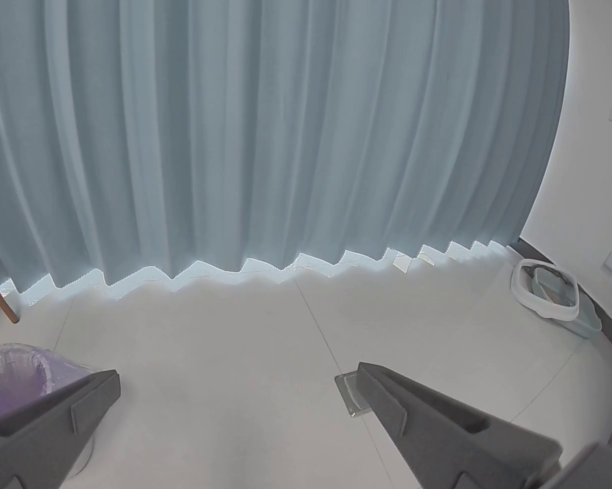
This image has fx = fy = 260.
How distant is the point at [321, 195] from the point at [12, 305] in centimeters? Digits only. Answer: 114.8
How distant is the point at [98, 85] from the point at [281, 388] in centimeters? Digits only. Answer: 87.4
How distant is the point at [160, 373] from the point at [118, 222] in centimeters? Digits only. Answer: 46.5
